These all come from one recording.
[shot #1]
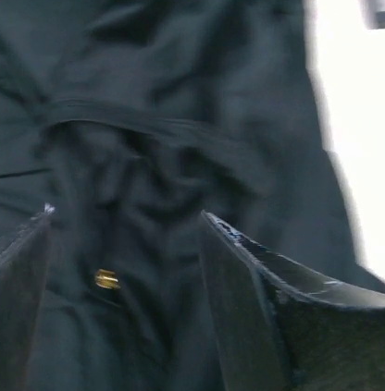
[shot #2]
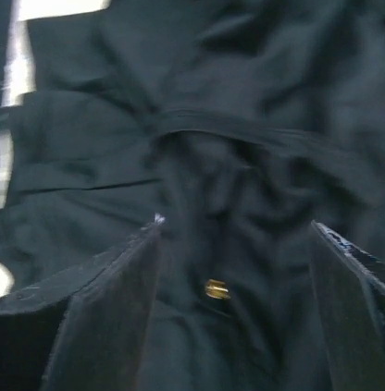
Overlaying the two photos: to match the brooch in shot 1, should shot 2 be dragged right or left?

left

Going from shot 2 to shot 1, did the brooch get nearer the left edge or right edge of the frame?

left edge

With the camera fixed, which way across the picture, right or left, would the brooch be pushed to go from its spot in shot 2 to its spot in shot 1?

left

